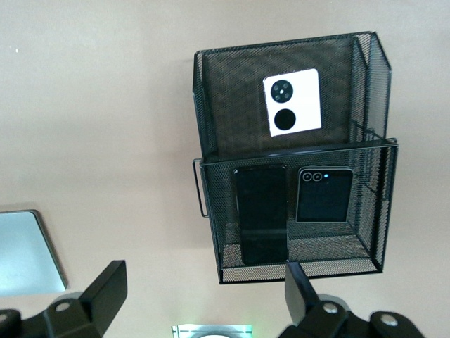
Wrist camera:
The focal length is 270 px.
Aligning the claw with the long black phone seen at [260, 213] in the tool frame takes 2.4 inches right and 1.2 inches down.
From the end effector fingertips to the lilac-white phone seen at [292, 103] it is 11.3 inches.
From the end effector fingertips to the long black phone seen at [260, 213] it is 9.3 inches.
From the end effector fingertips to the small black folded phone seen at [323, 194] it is 10.0 inches.
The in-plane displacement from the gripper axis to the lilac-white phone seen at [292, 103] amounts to 4.1 inches right and 5.0 inches up.
